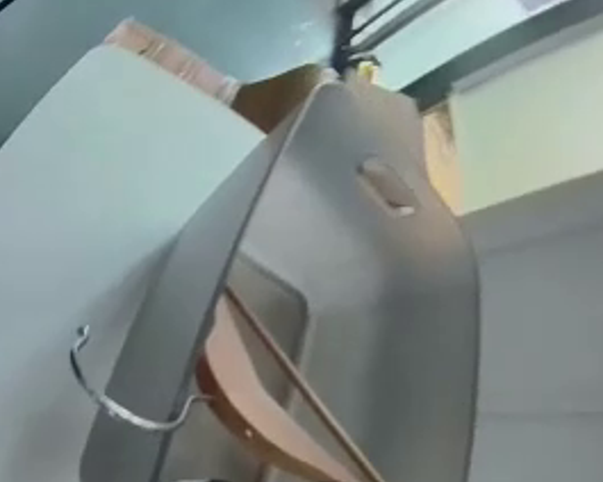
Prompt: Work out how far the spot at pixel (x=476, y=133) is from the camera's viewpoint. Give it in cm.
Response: 124.5 cm

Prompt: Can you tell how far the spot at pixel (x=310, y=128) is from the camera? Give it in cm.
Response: 28.5 cm

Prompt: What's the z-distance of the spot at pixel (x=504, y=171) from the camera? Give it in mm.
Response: 1082 mm

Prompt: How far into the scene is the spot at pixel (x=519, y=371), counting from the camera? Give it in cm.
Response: 47.3 cm

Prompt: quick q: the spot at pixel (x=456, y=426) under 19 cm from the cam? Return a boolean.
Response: false

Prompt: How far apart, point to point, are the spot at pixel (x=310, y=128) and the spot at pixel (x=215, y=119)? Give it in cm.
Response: 25.2 cm

